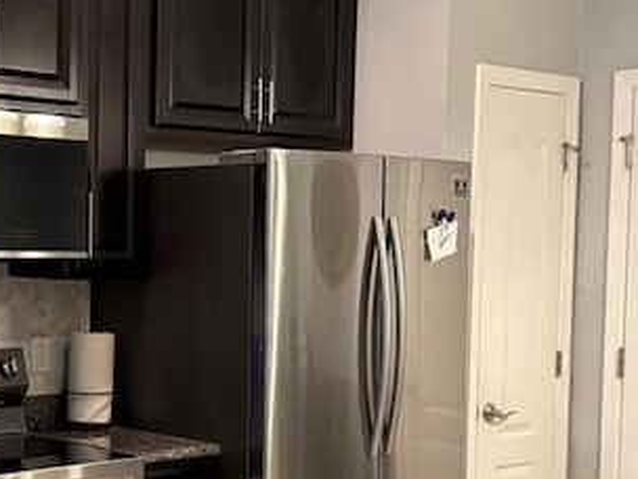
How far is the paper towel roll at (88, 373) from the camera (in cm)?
395.3
